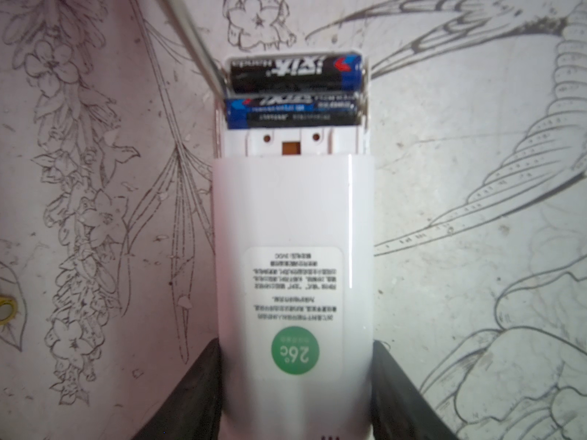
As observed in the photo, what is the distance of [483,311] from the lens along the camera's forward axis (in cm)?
9.3

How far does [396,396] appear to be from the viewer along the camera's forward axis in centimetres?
7.0

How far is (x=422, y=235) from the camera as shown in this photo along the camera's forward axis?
0.305 feet

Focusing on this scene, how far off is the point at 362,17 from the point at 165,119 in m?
0.083

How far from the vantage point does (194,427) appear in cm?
6.9

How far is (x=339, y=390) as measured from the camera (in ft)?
0.267

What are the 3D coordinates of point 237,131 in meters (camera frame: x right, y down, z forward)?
(-0.018, -0.027, 0.080)

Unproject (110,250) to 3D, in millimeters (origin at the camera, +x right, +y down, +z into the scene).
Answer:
(-76, 12, 104)

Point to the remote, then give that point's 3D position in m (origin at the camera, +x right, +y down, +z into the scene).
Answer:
[292, 213], at (0.000, -0.002, 0.077)

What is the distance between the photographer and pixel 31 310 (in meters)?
0.110

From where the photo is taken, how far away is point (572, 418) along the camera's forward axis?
0.307 ft

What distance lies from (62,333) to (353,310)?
0.124 metres

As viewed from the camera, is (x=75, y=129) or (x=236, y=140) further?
(x=75, y=129)

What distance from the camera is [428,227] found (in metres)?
0.093

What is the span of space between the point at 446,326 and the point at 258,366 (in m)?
0.071

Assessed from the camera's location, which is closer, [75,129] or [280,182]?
[280,182]

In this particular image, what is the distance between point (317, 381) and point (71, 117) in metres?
0.133
